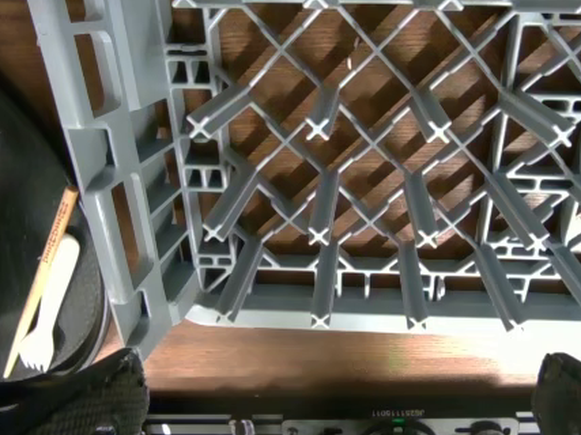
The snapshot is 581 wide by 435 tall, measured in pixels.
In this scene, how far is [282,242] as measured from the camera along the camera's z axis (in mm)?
327

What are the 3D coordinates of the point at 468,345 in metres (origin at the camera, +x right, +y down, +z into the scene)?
(0.149, 0.108, 0.354)

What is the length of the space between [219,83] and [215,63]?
0.012 metres

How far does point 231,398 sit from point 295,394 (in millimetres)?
60

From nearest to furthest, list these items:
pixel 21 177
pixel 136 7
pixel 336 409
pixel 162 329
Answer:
pixel 136 7 < pixel 162 329 < pixel 21 177 < pixel 336 409

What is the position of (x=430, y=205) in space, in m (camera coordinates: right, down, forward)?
(0.079, -0.006, 0.241)

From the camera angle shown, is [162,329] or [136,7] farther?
[162,329]

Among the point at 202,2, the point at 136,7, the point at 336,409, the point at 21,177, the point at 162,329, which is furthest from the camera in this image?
the point at 336,409

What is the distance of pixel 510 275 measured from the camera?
29.8cm

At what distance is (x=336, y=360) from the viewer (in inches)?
15.05

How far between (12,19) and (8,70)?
0.032m

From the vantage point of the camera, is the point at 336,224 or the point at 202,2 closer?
the point at 202,2

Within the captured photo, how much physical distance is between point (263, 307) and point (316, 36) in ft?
0.614

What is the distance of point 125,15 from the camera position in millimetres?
233

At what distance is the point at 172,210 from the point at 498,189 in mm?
214

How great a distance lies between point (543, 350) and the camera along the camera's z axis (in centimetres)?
34.4

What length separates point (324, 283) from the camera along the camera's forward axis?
260 millimetres

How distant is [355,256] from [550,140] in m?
0.171

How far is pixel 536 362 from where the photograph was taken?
351mm

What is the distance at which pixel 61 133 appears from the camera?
32.1 cm

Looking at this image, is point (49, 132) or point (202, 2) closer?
point (202, 2)

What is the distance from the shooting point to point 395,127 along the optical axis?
0.920ft

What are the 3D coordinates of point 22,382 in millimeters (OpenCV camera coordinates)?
(-237, 148, 424)
